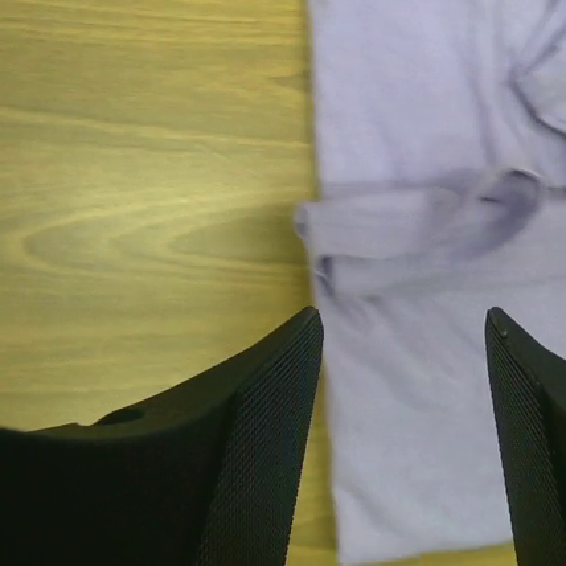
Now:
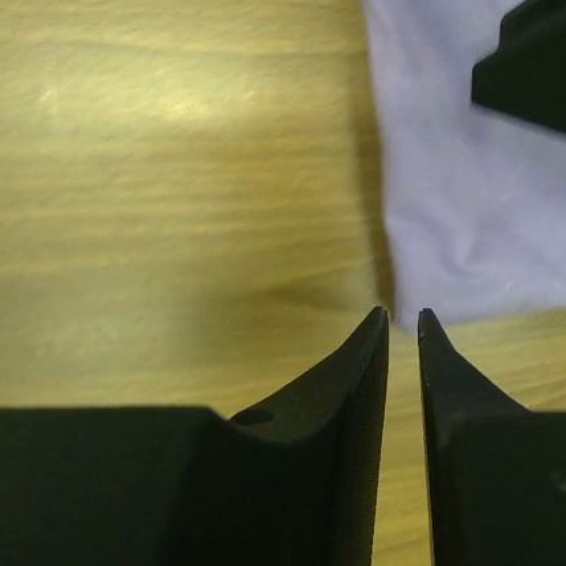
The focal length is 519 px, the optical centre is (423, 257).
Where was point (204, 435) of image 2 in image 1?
on the gripper
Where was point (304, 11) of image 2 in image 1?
hidden
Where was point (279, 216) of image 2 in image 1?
hidden
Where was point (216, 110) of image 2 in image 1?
hidden
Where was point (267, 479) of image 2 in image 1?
on the gripper
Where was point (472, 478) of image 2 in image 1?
on the gripper
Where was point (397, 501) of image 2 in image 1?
out of view
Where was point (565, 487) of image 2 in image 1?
on the gripper
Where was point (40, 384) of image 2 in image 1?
out of view
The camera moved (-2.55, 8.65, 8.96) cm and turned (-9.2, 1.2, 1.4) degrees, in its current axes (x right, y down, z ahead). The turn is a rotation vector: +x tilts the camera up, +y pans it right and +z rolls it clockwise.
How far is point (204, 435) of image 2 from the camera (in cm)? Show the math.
Match in image 1: it moves with the camera, so can't triangulate
Depth ≈ 3.7 cm
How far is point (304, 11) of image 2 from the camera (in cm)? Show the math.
Match in image 1: hidden, so can't triangulate
Depth ≈ 16.5 cm
